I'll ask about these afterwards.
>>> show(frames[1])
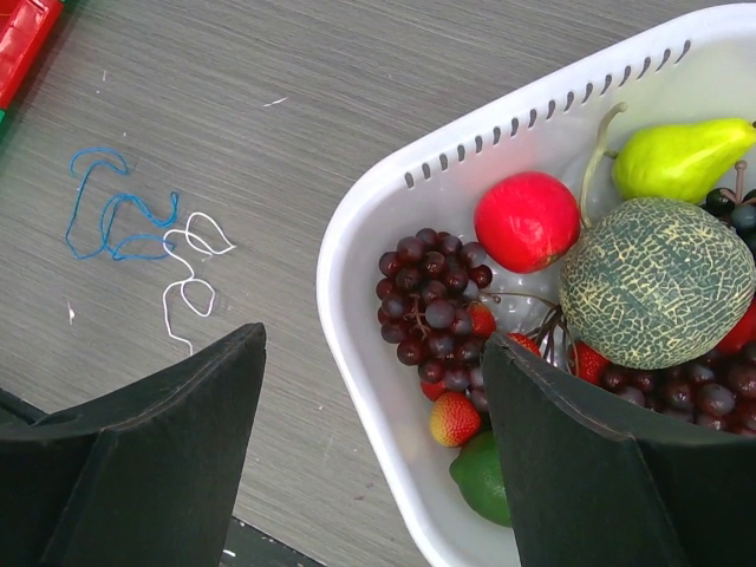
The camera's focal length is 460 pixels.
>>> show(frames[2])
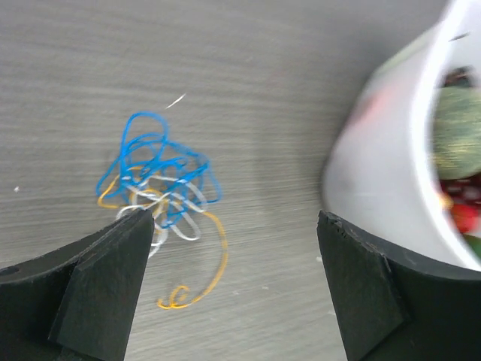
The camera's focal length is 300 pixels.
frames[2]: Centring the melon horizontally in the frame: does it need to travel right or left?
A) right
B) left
B
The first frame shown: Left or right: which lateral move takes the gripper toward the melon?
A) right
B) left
A
